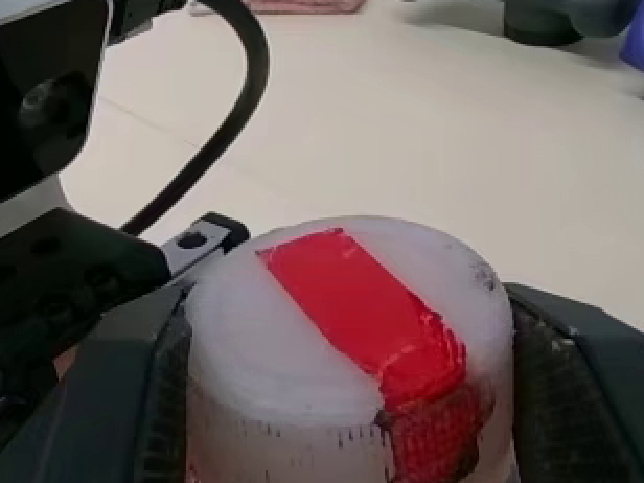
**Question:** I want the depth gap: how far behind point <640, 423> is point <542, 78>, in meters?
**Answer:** 0.562

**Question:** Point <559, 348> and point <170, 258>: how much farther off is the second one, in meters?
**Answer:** 0.087

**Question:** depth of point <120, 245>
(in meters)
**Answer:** 0.164

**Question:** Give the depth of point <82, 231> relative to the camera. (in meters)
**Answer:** 0.168

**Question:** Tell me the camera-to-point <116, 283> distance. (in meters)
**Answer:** 0.156

